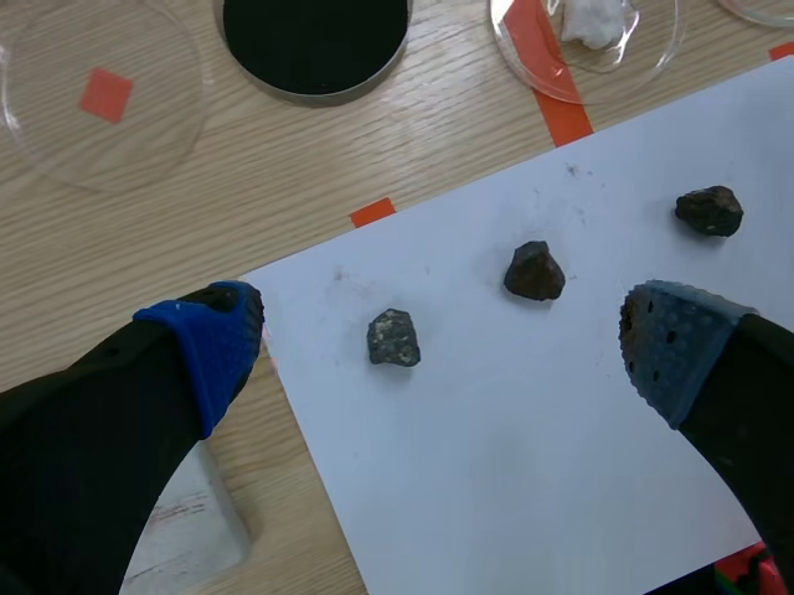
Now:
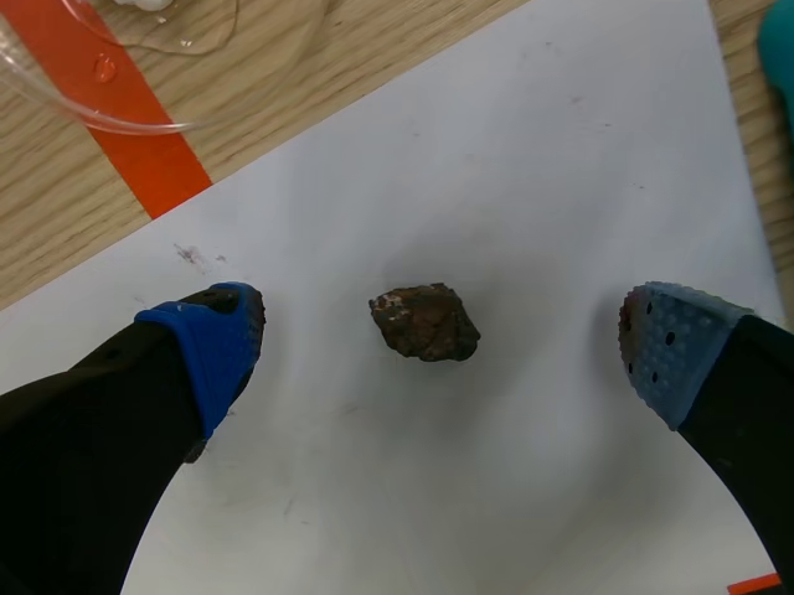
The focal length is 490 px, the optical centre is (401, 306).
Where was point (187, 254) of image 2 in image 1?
[571, 169]
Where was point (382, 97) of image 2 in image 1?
[684, 102]
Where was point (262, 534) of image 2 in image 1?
[570, 386]
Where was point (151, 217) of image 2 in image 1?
[556, 146]
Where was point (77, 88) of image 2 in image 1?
[538, 79]
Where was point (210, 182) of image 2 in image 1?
[592, 132]
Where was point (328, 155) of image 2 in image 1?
[655, 126]
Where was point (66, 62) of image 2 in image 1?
[537, 67]
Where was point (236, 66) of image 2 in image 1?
[617, 80]
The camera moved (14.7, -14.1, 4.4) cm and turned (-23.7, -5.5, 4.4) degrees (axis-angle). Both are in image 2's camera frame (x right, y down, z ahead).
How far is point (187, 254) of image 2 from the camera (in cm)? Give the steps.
Match in image 1: (571, 169)
Lens distortion: small
Corrected for the turn = (571, 169) rotated by (23.7, 5.5, -4.4) degrees = (655, -130)
Shift in x = 655 - 187 = 468 px
Pixels from centre = 655 - 401 = 254 px
Depth = (focal length * move right - pixels from centre * move ahead) / shift = (490 * 14.7 - 254 * 4.4) / 468 = (7203 - 1117.6) / 468 = 6085.4 / 468 = 13.0 cm
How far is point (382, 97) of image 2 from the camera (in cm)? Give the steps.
Match in image 1: (684, 102)
Lens distortion: small
Corrected for the turn = (684, 102) rotated by (23.7, 5.5, -4.4) degrees = (840, -280)
Shift in x = 840 - 382 = 458 px
Pixels from centre = 840 - 401 = 439 px
Depth = (focal length * move right - pixels from centre * move ahead) / shift = (490 * 14.7 - 439 * 4.4) / 458 = (7203 - 1931.6) / 458 = 5271.4 / 458 = 11.5 cm
